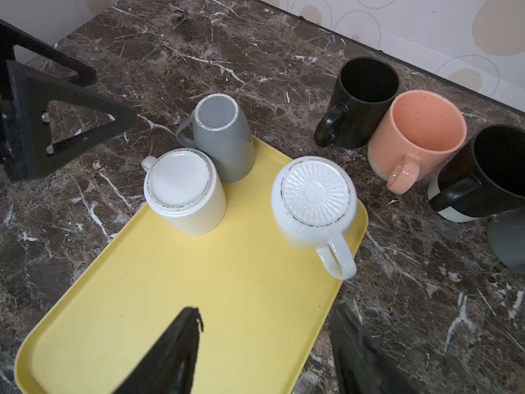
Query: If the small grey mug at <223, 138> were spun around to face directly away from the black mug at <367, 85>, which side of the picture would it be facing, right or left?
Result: Left
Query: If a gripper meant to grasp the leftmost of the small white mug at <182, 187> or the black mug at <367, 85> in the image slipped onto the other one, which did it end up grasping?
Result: The black mug
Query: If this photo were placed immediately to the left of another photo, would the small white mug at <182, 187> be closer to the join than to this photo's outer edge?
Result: No
